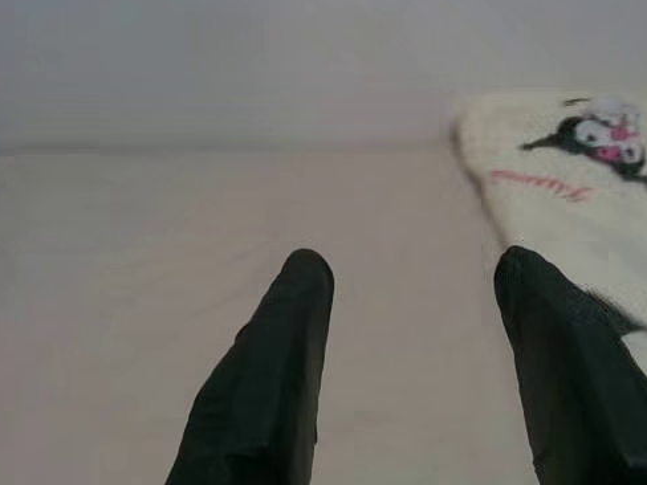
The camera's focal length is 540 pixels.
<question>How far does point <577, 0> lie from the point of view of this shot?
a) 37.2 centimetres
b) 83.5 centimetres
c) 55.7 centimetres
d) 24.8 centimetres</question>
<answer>b)</answer>
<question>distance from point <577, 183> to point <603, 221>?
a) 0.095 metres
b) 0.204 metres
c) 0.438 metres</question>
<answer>a)</answer>
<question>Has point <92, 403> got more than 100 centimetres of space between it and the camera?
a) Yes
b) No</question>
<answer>b)</answer>
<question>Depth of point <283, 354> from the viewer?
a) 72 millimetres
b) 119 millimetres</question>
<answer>a)</answer>
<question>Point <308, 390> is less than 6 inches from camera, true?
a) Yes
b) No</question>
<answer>a)</answer>
